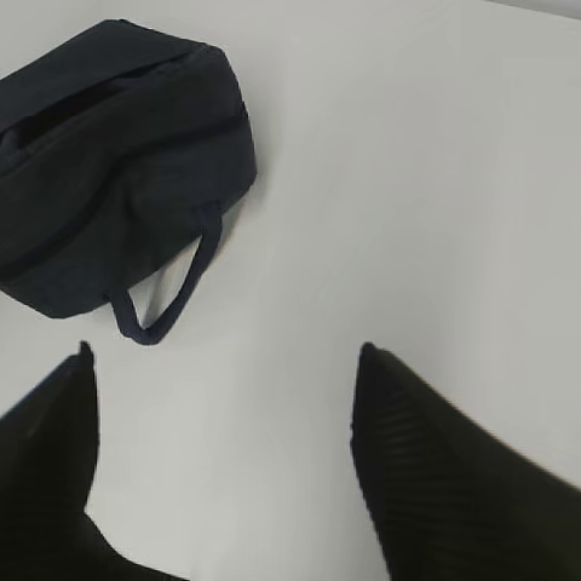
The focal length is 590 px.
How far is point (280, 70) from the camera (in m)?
0.598
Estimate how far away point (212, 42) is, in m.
0.611
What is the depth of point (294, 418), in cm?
46.5
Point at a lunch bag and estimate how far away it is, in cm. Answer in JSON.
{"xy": [85, 159], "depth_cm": 36.4}
